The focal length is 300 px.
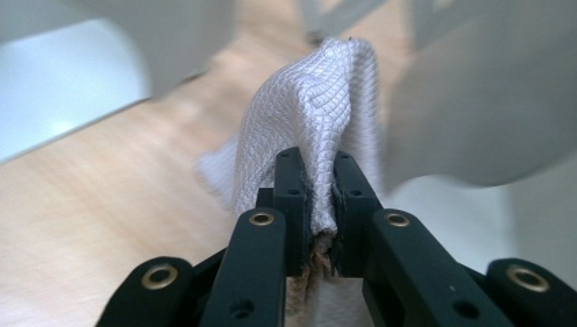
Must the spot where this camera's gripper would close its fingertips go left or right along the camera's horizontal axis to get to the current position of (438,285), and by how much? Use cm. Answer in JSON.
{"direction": "right", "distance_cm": 1.8}

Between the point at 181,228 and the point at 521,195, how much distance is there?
0.20m

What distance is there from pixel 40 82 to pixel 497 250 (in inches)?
11.23

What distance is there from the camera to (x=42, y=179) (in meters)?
0.15

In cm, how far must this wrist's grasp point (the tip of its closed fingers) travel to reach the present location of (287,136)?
2.0

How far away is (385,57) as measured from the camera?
0.780 ft

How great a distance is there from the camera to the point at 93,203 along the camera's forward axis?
0.14 meters

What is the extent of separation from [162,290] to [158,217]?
10.2cm

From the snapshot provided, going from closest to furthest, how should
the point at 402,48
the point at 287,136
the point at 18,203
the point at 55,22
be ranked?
the point at 287,136 → the point at 18,203 → the point at 55,22 → the point at 402,48

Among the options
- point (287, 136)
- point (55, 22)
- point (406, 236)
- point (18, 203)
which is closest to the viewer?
point (406, 236)

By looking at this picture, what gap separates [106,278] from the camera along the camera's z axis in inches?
5.12

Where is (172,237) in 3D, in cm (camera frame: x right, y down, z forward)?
(-5.6, 3.6, 14.3)

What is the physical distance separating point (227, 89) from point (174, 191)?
3.08 inches

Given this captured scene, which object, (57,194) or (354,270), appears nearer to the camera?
(354,270)

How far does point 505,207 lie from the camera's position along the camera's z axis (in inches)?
7.11

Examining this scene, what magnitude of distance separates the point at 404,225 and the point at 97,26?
0.787ft

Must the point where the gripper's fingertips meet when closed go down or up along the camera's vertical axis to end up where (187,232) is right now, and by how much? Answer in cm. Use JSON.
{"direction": "down", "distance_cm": 2.7}

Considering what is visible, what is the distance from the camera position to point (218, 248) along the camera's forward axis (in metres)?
0.14

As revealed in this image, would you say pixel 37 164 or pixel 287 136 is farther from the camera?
pixel 37 164

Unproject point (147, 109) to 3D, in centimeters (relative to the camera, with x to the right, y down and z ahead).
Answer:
(-8.5, -3.2, 17.8)

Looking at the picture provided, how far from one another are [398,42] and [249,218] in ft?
0.77

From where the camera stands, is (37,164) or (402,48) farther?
(402,48)

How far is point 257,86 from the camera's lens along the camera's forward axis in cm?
20.1

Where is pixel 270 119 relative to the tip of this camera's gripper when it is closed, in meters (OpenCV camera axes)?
(-0.016, -0.025, 0.010)

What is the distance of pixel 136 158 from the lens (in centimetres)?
16.1

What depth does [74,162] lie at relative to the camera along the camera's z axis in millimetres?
155

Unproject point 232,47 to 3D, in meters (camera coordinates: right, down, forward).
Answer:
(-0.041, -0.085, 0.217)
